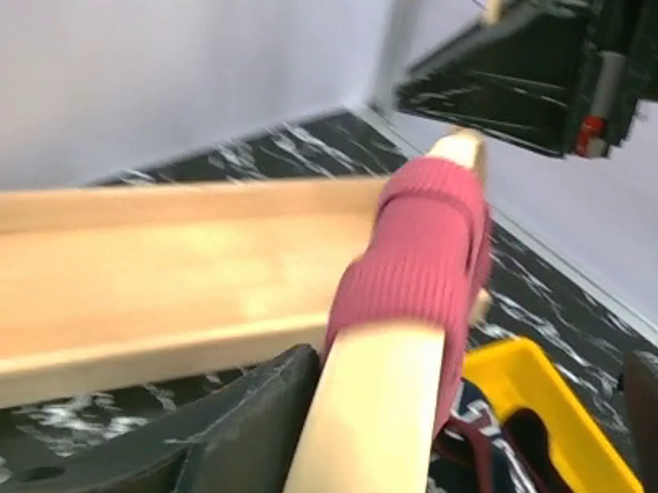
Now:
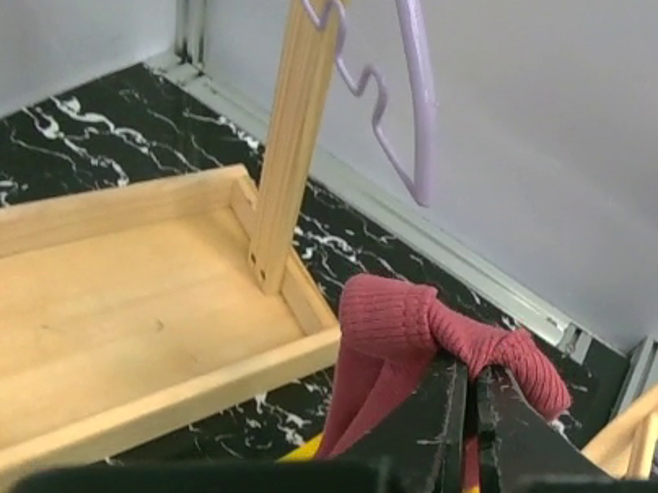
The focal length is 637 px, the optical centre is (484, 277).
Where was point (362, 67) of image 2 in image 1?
hidden
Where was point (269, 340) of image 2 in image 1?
hidden
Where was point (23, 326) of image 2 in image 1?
[263, 261]
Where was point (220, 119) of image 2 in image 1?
[399, 151]
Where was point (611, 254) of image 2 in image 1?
out of view
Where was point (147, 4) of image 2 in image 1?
[358, 66]
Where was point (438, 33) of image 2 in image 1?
hidden
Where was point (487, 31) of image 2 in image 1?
hidden
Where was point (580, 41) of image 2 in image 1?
out of view
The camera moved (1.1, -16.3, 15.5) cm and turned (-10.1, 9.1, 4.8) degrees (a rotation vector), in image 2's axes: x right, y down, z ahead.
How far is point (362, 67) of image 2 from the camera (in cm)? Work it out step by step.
Match in image 1: hidden, so can't triangulate
Depth by eye ≈ 76.5 cm
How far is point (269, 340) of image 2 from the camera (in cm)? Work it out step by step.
Match in image 1: hidden, so can't triangulate
Depth by eye ≈ 62.1 cm
